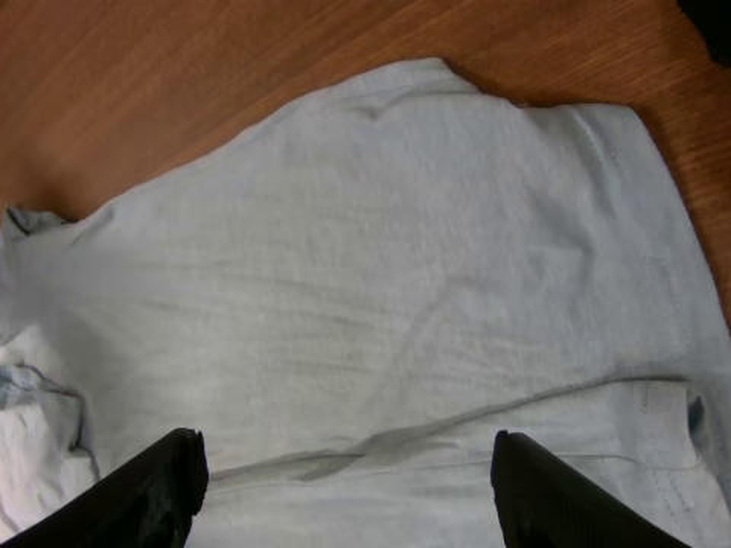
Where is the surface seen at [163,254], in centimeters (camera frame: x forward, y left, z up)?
(34.9, 14.5, 1.4)

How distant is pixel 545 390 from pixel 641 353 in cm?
4.3

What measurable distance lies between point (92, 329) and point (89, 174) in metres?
0.126

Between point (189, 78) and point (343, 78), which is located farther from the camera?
point (189, 78)

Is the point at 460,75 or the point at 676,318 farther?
the point at 460,75

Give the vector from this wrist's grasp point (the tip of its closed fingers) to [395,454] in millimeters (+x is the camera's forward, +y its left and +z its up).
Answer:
(175, -19, -64)

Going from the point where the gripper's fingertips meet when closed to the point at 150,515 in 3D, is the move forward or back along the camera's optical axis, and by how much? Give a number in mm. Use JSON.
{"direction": "back", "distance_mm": 22}

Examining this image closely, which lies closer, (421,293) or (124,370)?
(421,293)

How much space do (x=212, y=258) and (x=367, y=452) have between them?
16.0 centimetres

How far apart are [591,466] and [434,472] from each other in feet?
0.251

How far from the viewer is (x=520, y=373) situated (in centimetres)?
23.6

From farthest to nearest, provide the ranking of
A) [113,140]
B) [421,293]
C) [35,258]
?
1. [35,258]
2. [113,140]
3. [421,293]

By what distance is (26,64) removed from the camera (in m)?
0.421

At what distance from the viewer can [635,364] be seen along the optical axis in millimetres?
212

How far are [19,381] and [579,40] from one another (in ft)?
1.721

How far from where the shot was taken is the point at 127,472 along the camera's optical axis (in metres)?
0.070

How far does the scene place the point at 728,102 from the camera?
0.192 m

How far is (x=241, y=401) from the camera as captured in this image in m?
0.322

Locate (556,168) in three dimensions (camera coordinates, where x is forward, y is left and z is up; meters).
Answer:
(0.216, -0.083, 0.046)

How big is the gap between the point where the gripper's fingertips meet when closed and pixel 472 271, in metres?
0.162

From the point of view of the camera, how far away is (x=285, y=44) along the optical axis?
0.288 meters

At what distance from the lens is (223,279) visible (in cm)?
32.2

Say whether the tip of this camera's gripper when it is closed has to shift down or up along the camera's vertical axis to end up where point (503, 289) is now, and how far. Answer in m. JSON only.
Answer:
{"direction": "up", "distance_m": 0.027}

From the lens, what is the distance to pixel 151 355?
36.2cm

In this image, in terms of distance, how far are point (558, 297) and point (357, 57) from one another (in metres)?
0.163

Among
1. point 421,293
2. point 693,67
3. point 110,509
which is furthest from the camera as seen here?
point 421,293

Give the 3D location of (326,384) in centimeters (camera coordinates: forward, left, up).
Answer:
(28.9, 2.3, -6.5)
